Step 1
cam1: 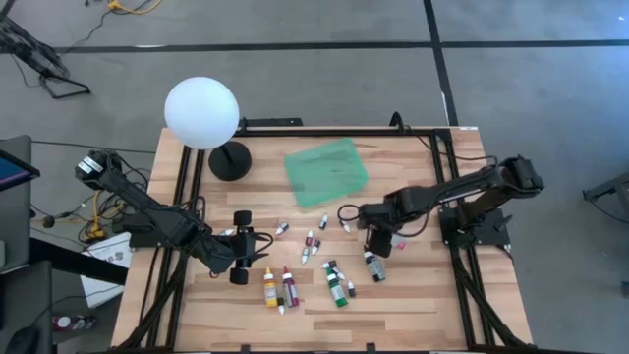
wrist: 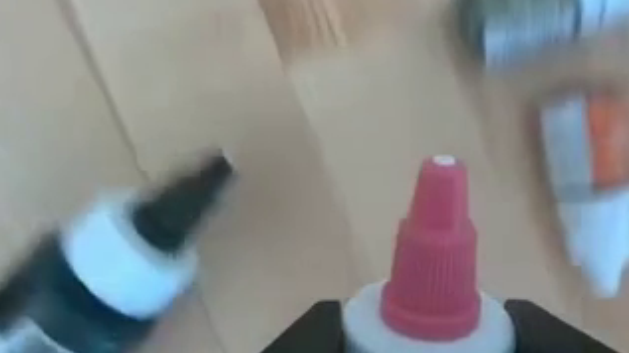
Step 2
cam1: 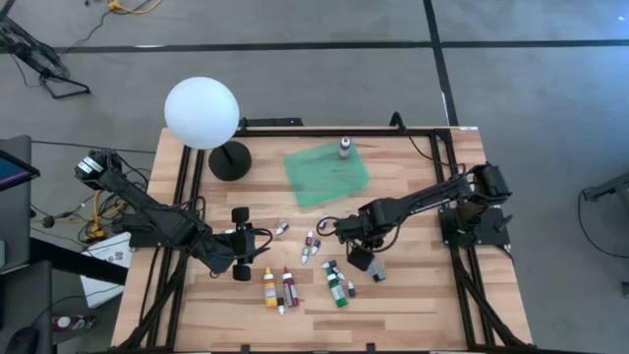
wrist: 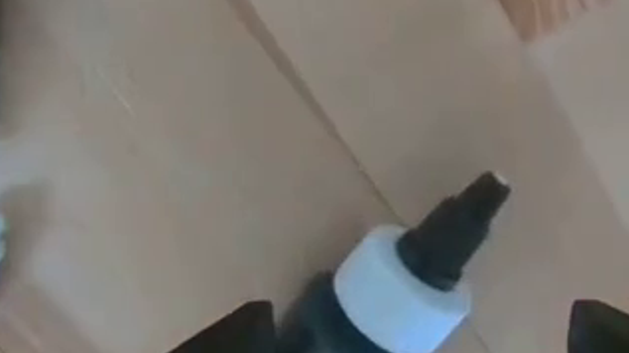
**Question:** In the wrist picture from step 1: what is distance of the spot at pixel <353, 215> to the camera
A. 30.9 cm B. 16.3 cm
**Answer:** B

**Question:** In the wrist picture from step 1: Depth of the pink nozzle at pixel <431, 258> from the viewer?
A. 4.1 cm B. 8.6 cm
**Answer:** B

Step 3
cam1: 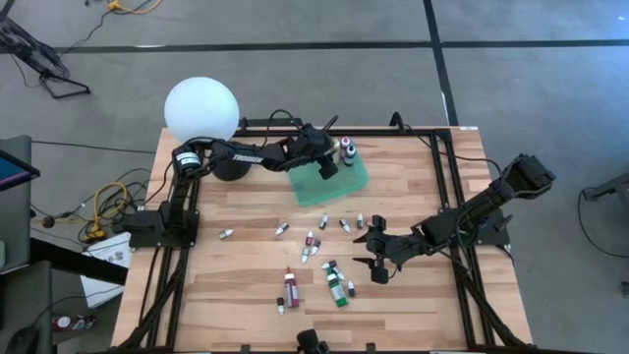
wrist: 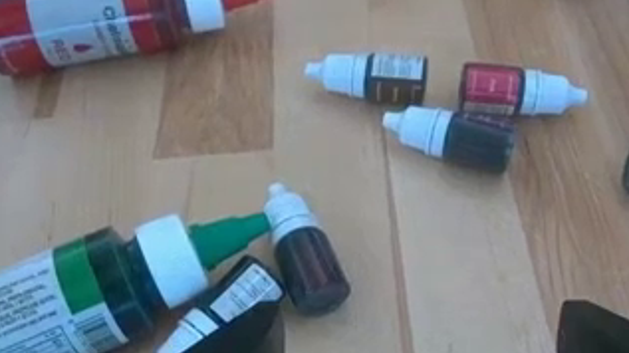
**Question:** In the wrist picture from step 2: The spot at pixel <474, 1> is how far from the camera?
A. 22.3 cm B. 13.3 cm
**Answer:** B

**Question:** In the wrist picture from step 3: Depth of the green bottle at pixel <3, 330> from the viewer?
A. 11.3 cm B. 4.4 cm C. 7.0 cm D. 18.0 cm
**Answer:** D

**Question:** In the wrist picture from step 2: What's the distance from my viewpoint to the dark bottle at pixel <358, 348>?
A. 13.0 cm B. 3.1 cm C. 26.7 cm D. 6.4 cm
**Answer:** A

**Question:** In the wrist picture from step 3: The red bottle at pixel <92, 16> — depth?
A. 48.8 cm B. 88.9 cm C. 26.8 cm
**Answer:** C

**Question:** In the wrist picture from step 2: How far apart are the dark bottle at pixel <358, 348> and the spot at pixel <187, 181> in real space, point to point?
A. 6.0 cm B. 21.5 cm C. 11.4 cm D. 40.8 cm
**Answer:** A

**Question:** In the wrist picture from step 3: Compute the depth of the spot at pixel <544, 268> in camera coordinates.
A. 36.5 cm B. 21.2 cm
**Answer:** B

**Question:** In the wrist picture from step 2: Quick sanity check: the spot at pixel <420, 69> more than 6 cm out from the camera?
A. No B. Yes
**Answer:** B

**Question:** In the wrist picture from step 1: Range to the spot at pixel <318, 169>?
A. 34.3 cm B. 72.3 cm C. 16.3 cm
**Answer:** C

